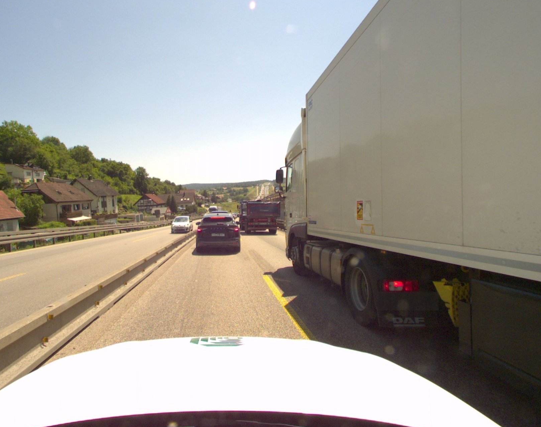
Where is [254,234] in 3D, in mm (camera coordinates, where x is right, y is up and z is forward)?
(-1345, -1598, 24879)

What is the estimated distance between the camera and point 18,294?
557cm

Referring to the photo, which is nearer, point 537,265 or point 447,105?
point 537,265

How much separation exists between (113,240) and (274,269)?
46.5 ft

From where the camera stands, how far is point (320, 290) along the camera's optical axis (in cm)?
678

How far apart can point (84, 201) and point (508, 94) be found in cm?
7288

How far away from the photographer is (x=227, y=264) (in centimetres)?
999

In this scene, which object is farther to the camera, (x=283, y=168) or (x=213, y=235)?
(x=213, y=235)

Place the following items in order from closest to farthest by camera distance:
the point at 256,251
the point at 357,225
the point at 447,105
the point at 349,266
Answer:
the point at 447,105 < the point at 357,225 < the point at 349,266 < the point at 256,251

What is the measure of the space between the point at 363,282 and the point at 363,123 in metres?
2.10

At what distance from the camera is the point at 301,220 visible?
7.72 m

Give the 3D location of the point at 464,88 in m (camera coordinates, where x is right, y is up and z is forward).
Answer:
(1.44, 0.95, 2.81)

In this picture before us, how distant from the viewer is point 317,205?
6269 mm

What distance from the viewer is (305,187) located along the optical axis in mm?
7351

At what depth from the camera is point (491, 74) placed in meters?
2.56

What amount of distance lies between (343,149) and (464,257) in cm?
259

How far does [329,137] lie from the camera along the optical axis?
18.4 feet

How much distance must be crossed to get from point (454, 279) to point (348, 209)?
1462mm

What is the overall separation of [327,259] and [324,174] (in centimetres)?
148

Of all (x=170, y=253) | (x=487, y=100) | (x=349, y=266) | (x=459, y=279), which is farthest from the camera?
(x=170, y=253)

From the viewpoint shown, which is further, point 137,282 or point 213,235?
point 213,235

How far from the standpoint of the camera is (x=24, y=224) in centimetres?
4957

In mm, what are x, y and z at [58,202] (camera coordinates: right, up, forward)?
(-38555, 2014, 53004)
